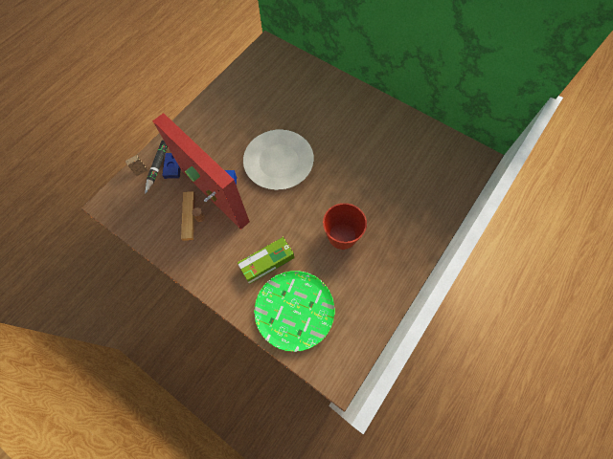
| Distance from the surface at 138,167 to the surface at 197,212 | 20 centimeters |
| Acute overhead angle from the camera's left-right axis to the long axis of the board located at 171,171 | 89 degrees |
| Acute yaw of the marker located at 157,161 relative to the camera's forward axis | 13 degrees |
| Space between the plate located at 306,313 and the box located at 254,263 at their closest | 2 centimeters |
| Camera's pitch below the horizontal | 67 degrees |
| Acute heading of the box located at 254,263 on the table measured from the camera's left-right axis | 31 degrees |
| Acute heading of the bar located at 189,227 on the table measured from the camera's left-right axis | 85 degrees |
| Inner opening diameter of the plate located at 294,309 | 16 centimeters |
